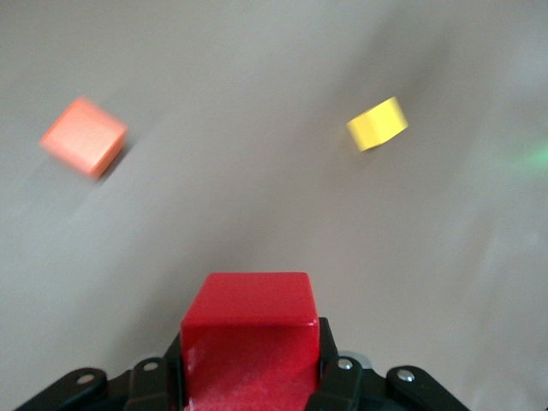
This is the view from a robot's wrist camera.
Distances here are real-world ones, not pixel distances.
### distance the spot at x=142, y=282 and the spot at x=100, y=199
Measured point to point, the spot at x=142, y=282 and the spot at x=100, y=199 are 10.0 centimeters apart.

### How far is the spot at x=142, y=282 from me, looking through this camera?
In this image, the depth of the spot at x=142, y=282 is roughly 36.1 centimeters.

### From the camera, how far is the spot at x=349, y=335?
The distance from the camera to the spot at x=349, y=335 is 46.8 centimeters.

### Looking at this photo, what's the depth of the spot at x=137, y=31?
The estimated depth of the spot at x=137, y=31 from the camera is 38.6 centimeters.

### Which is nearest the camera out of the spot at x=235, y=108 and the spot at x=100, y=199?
Of the two, the spot at x=235, y=108 and the spot at x=100, y=199, the one nearest the camera is the spot at x=100, y=199.

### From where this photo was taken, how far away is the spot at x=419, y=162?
The distance from the camera to the spot at x=419, y=162 comes out to 56.4 centimeters.

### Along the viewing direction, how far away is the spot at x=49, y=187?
The range from the camera to the spot at x=49, y=187 is 33.3 centimeters.

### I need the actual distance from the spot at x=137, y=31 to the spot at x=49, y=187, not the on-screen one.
From the spot at x=137, y=31 to the spot at x=49, y=187 it is 20.5 centimeters.

